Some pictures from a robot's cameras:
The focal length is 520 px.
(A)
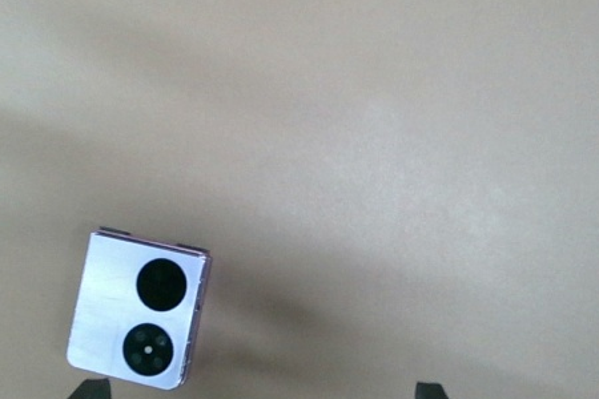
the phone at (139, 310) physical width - 7.6 centimeters
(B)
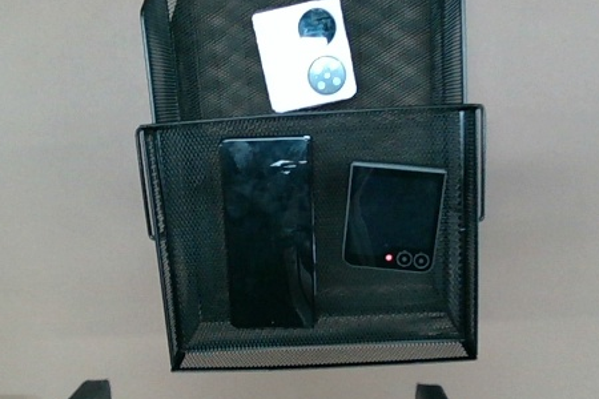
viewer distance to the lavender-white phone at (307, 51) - 43.2 centimeters
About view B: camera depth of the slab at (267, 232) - 40.7 centimeters
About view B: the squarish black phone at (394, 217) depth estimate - 39.7 centimeters
